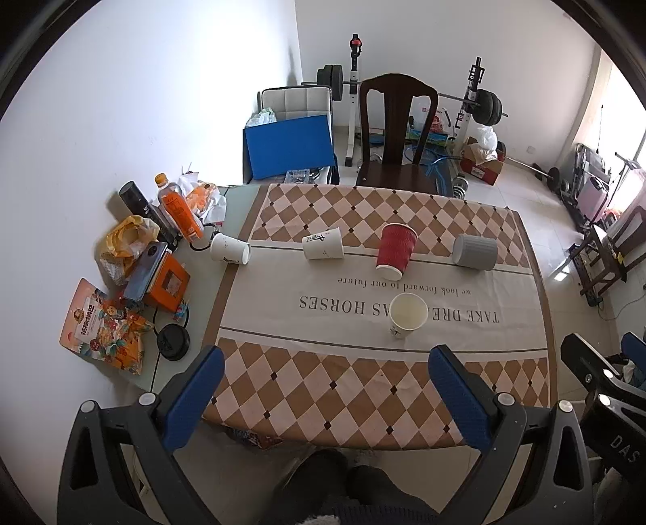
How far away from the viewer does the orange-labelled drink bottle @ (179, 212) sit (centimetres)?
Roughly 56 centimetres.

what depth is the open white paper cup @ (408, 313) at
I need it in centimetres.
47 centimetres.

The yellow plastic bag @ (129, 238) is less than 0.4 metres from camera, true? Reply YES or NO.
NO

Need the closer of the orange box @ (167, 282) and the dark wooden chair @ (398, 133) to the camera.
The orange box is in front.

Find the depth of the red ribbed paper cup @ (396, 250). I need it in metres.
Close to 0.53 metres.

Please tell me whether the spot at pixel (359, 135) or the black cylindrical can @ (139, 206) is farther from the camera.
Farther: the spot at pixel (359, 135)

